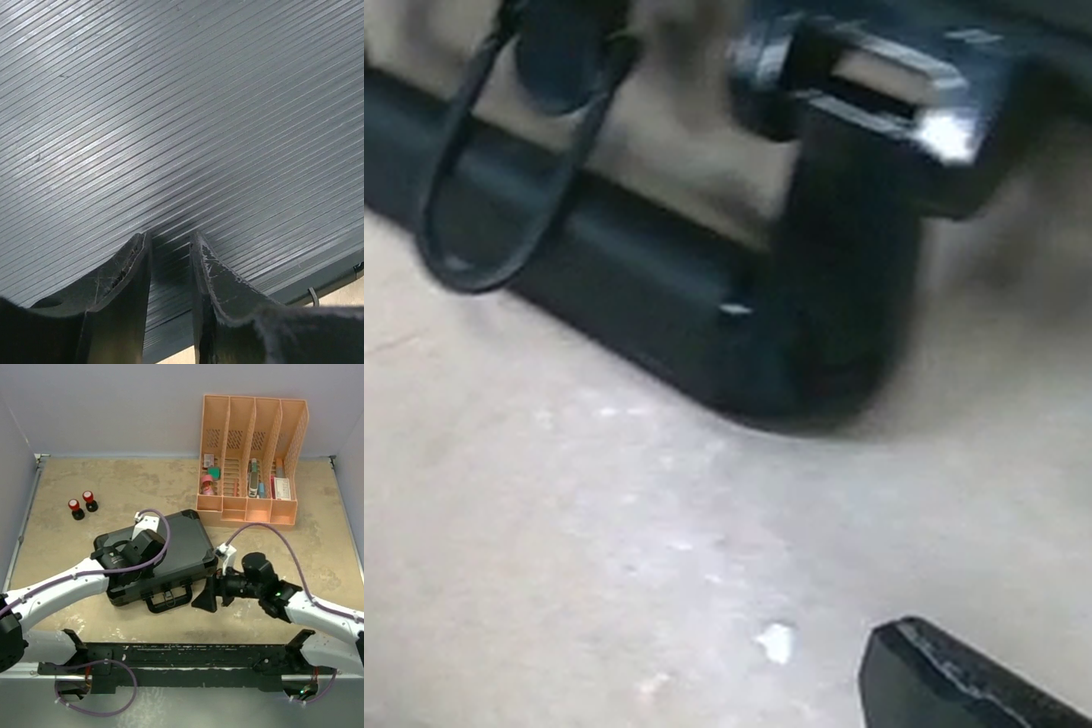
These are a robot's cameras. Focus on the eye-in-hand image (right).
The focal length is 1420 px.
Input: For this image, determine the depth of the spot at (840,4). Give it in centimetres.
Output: 16.9
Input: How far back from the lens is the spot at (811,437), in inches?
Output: 8.6
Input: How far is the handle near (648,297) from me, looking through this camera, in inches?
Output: 8.3
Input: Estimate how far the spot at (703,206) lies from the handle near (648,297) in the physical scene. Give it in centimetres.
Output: 1.8
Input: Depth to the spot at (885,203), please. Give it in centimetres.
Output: 17.6
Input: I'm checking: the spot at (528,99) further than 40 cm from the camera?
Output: No
